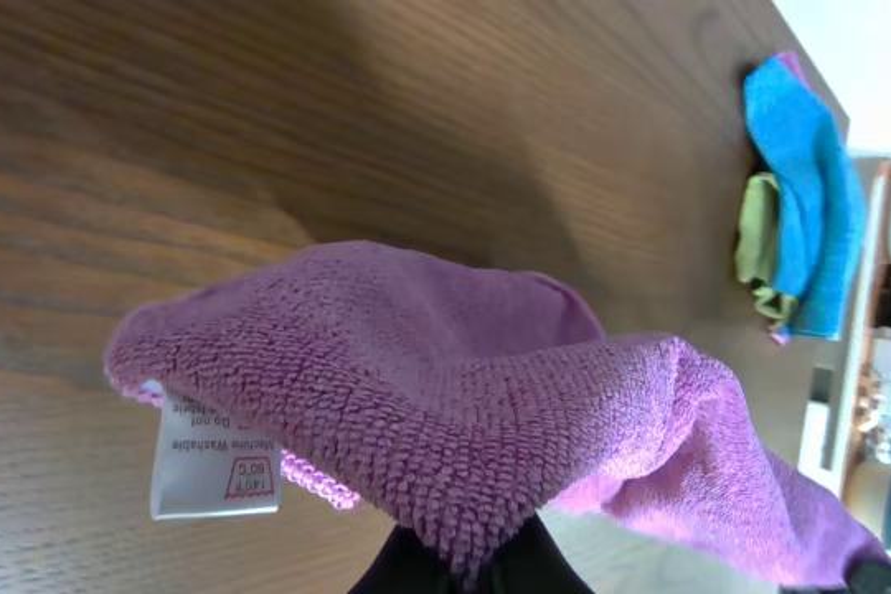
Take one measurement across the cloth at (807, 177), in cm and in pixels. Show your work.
True size: about 26.2 cm
Edge pixels: (791, 72), (833, 338)
Size in pixels = sqrt((833 - 791)^2 + (338 - 72)^2) = 269 px
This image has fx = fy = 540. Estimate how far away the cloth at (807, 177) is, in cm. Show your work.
Depth = focal length * true size / size in pixels = 540 * 26.2 / 269 = 52.6 cm
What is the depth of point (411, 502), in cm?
7.3
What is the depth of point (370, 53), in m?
0.215
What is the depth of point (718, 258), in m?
0.496
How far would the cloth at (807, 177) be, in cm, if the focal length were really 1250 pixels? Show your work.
Depth = focal length * true size / size in pixels = 1250 * 26.2 / 269 = 121.7 cm
